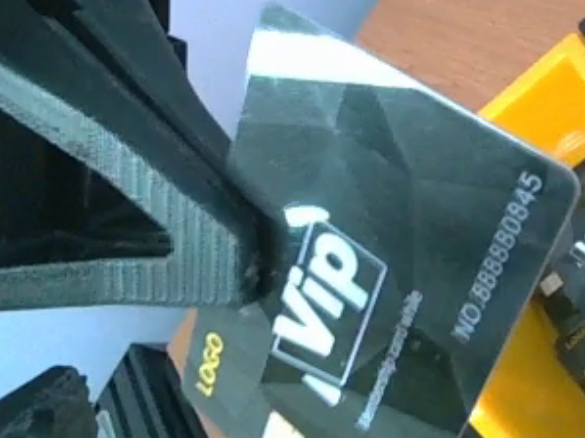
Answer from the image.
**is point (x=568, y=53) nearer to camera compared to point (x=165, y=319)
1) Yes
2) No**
1) Yes

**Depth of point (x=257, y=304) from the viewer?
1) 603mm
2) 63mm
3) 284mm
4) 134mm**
4) 134mm

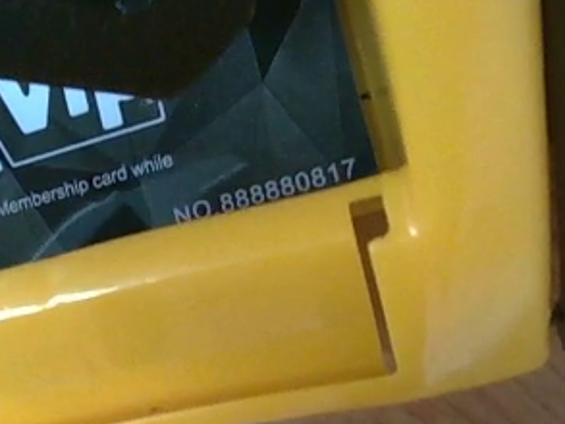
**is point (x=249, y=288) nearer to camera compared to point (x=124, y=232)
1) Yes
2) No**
1) Yes

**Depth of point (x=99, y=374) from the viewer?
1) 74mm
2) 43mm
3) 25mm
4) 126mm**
1) 74mm

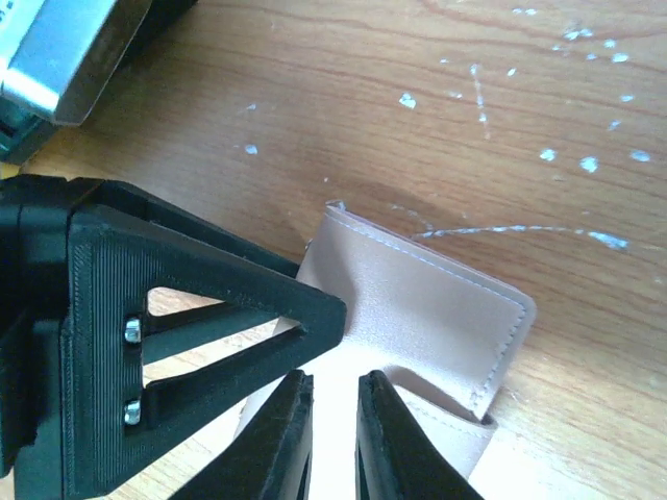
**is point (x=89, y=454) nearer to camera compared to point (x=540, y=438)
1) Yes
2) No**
1) Yes

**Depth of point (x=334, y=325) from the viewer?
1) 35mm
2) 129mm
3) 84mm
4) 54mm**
2) 129mm

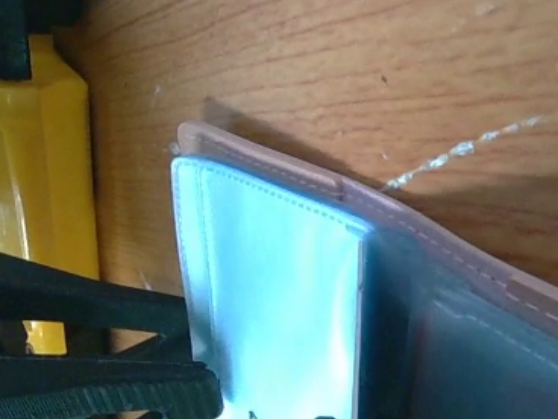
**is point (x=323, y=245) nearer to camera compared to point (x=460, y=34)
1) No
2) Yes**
1) No

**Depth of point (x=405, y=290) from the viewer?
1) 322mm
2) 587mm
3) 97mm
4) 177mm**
3) 97mm

